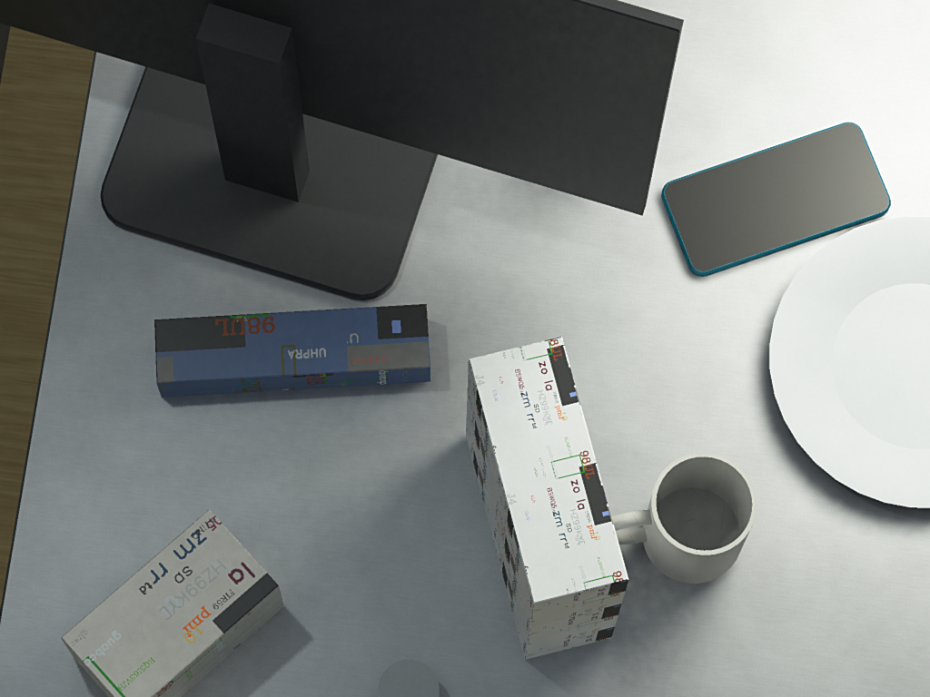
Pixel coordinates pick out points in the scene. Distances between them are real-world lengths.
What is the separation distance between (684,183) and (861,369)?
0.600 ft

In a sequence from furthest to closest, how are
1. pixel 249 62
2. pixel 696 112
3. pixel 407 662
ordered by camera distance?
1. pixel 696 112
2. pixel 407 662
3. pixel 249 62

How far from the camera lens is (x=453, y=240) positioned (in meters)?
2.159

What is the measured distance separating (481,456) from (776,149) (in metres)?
0.338

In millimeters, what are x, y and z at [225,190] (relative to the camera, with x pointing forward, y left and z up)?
(2158, 170, 112)

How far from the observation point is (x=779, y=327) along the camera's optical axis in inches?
83.69

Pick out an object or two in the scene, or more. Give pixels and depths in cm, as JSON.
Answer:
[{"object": "box", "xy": [544, 497], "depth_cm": 190.5}, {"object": "phone", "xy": [776, 199], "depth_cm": 216.1}]

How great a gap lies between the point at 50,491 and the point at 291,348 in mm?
195

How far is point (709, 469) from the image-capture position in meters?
2.052

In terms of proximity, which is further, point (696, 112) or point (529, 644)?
point (696, 112)

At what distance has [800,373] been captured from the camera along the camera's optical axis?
2.122 metres

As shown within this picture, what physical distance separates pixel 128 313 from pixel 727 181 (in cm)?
43.5

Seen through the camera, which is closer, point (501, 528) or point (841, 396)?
point (501, 528)

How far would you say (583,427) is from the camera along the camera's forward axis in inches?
75.49

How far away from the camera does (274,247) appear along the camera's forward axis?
2.146 m

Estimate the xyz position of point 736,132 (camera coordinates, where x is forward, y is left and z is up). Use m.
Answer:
(2.184, -0.195, 0.156)

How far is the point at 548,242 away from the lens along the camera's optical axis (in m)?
2.159

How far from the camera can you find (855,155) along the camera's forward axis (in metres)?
2.171
